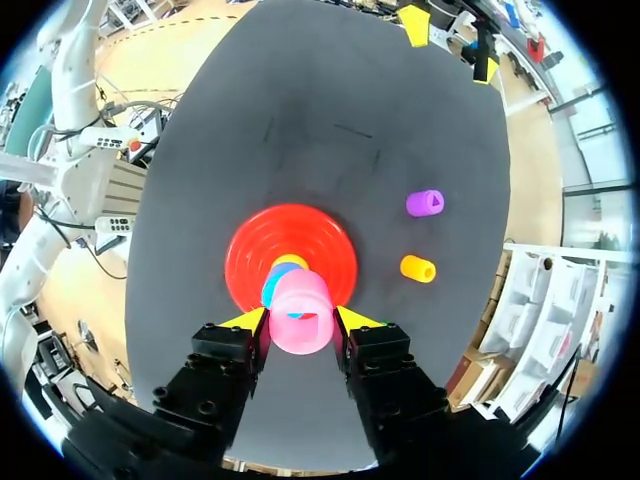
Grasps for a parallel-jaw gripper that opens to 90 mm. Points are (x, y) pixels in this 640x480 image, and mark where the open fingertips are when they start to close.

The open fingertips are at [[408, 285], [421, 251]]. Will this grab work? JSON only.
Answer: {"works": true}

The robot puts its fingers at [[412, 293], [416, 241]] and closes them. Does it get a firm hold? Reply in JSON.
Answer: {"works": true}

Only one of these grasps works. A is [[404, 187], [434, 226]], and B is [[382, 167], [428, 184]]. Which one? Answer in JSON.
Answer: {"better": "A", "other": "slips"}

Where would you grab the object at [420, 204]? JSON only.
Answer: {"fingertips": [[418, 185], [425, 223]]}

